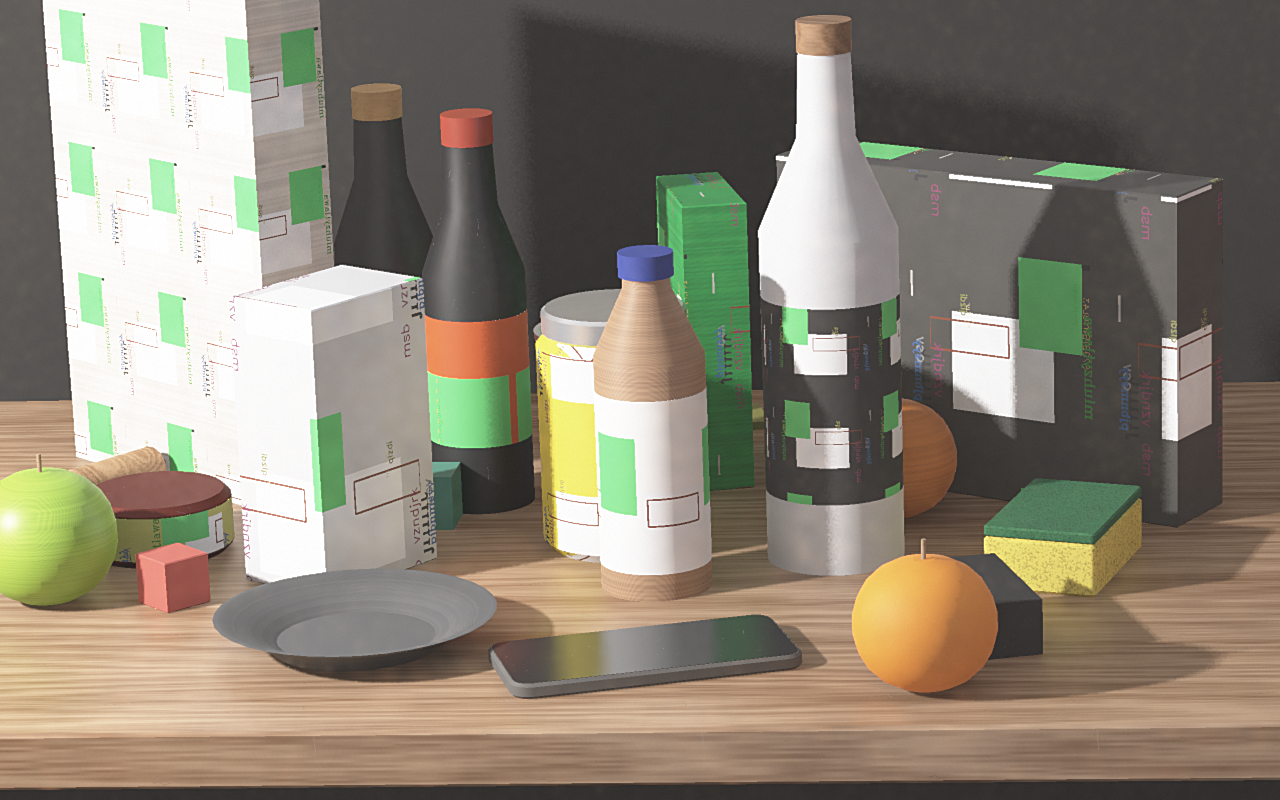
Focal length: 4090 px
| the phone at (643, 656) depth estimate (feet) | 7 |
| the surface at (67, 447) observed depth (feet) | 8 |
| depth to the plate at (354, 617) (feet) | 7 |
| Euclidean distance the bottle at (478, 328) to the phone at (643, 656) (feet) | 1 |
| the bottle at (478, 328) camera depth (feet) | 8 |
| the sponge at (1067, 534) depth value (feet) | 7 |
